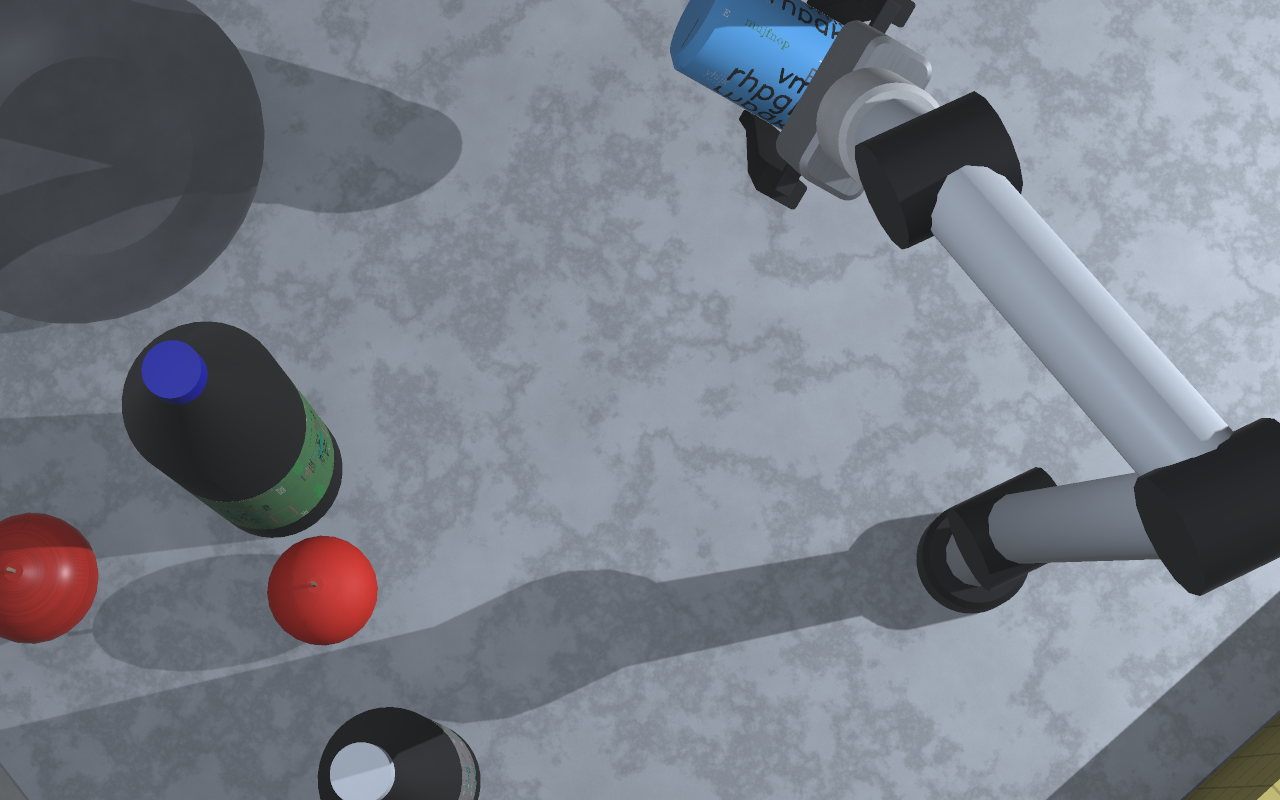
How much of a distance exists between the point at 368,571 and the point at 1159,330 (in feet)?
1.784

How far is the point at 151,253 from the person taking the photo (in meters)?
1.348

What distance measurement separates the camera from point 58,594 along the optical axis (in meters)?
1.245

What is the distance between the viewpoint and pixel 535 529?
1.322m

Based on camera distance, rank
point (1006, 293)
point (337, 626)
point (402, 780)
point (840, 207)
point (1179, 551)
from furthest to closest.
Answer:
point (840, 207) > point (337, 626) > point (402, 780) > point (1006, 293) > point (1179, 551)

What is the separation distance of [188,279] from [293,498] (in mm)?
193

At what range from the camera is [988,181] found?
883 mm

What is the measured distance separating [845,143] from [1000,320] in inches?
16.10

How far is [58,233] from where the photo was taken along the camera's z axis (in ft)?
4.444

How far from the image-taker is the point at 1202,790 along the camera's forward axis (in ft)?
4.256

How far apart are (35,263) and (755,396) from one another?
1.591 feet

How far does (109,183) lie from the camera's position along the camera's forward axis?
4.468ft

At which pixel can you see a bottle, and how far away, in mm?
[397, 760], 1037 mm

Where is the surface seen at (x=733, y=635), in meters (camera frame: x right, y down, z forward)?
(0.060, 0.152, 1.309)

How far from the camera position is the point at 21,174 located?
1363 mm

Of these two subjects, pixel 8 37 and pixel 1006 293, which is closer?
pixel 1006 293

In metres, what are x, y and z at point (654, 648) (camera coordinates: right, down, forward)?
(0.009, 0.160, 1.307)

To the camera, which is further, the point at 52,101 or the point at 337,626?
the point at 52,101
